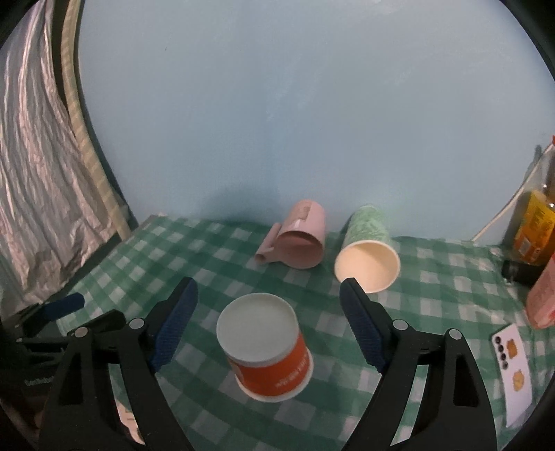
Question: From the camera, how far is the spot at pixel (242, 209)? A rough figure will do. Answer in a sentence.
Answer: Its depth is about 43 centimeters.

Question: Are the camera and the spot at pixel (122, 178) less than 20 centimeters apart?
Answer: No

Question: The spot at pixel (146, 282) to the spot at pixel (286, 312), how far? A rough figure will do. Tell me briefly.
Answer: Just about 30 centimeters.

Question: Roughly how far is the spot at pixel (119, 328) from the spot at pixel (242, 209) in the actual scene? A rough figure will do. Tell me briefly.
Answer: Straight line: 34 centimeters.

